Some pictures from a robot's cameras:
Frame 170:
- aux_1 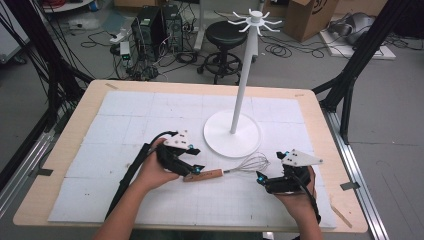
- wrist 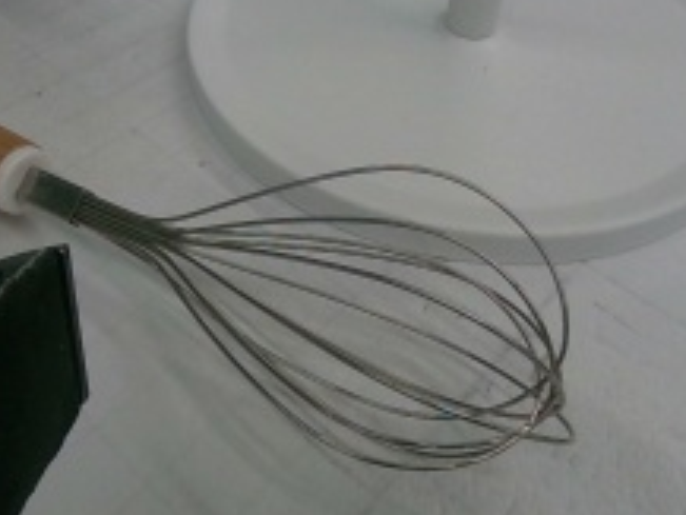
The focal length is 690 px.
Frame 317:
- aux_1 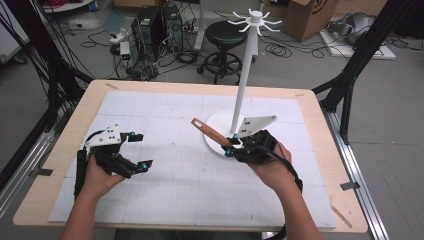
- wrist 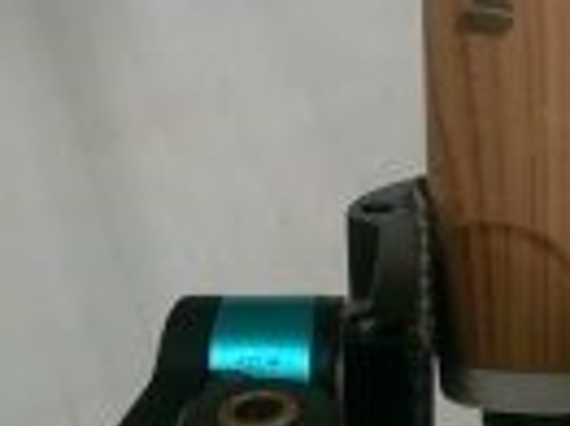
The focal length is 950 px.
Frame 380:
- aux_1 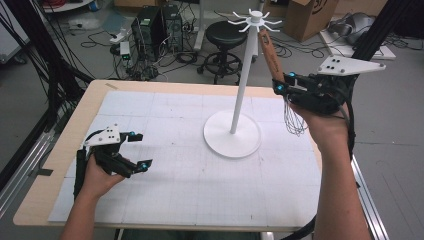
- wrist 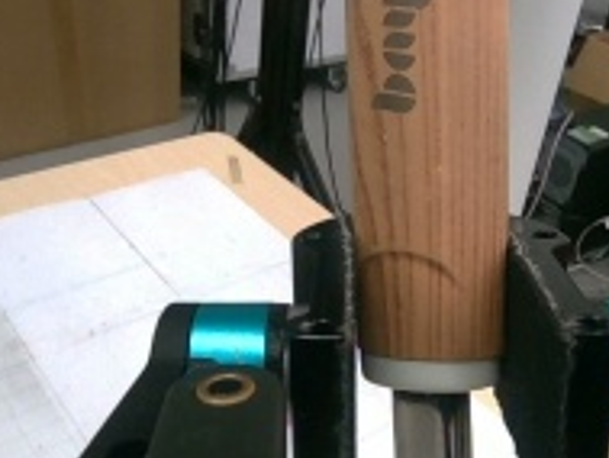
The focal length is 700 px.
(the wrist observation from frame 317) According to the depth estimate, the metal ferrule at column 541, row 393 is 9 cm from the camera.
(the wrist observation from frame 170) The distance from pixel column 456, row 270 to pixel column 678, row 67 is 13 cm.
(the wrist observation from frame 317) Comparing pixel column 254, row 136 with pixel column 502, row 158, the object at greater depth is pixel column 254, row 136.
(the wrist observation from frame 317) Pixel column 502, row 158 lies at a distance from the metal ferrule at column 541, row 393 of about 2 cm.
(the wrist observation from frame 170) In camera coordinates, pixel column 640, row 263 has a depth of 20 cm.
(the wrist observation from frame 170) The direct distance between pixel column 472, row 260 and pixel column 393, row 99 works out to 6 cm.
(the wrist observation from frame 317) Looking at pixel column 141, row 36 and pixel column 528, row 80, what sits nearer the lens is pixel column 528, row 80.
